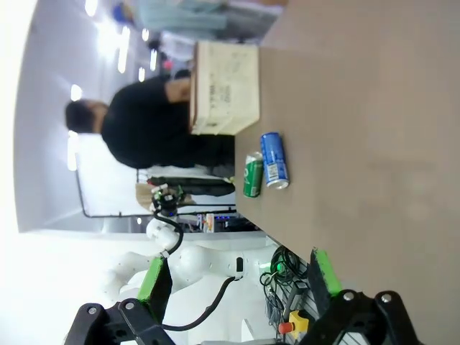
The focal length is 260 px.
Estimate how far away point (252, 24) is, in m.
1.69
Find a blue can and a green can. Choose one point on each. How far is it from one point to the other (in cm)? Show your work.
Blue can: at (275, 170), depth ~ 57.9 cm
Green can: at (254, 165), depth ~ 76.8 cm
Difference across the image ~ 3.6 cm
Depth difference = 76.8 - 57.9 = 18.9 cm
Straight-line distance = sqrt(difference across the image**2 + depth difference**2) = sqrt(3.6**2 + 18.9**2) = 19.2 cm
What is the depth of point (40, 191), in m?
1.89
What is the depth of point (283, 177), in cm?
57.3
